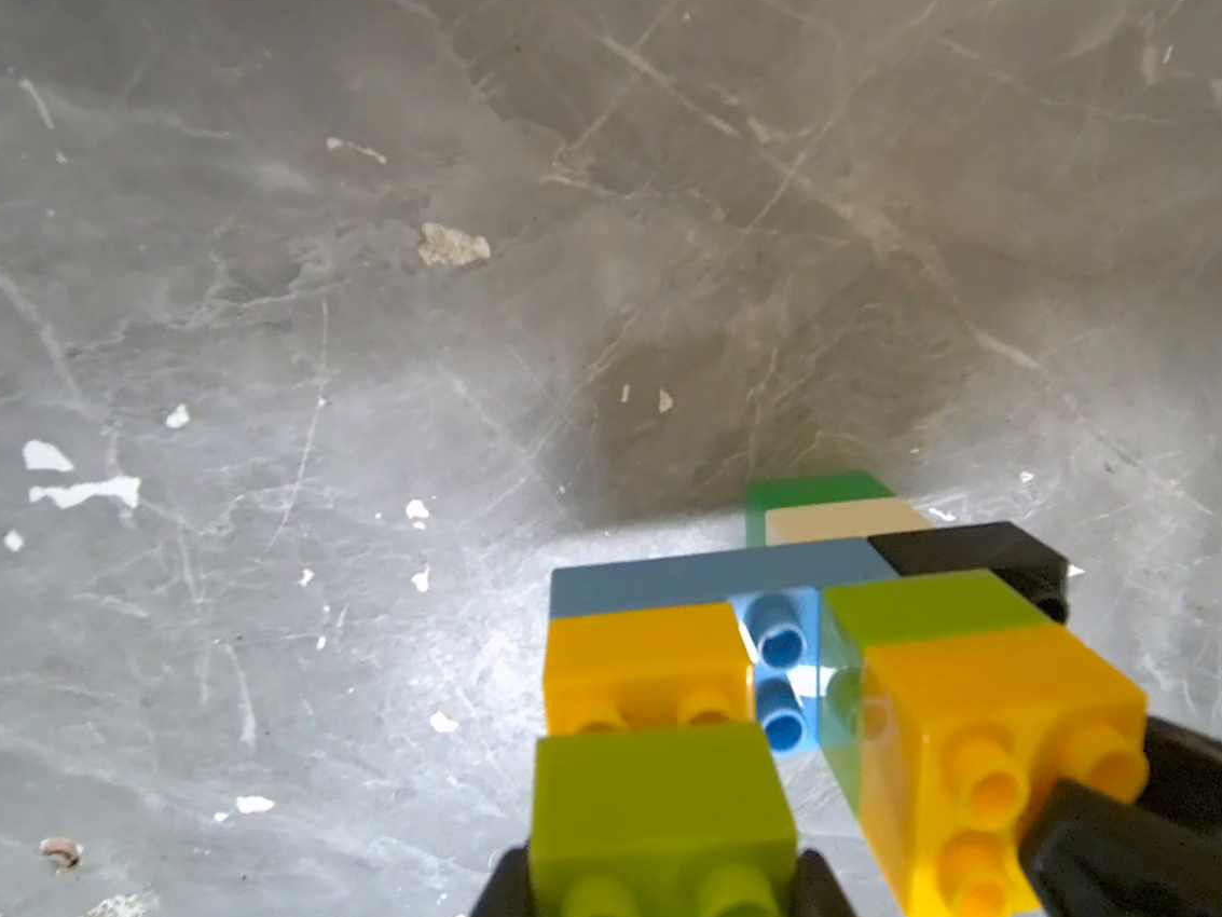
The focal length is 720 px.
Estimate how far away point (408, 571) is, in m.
0.18
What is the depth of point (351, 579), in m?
0.18
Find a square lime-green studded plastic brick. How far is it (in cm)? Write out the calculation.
Location: (660, 845)
Edges: (536, 904), (786, 887)
Span in the image = √((786 - 536)² + (904 - 887)²) = 251 px
Real span ≈ 2.9 cm
Depth = focal length · real span / span in the image = 720 · 2.9 / 251 = 8.3 cm
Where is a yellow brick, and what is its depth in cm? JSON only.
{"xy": [999, 714], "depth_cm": 9.1}
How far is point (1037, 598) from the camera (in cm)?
12.6
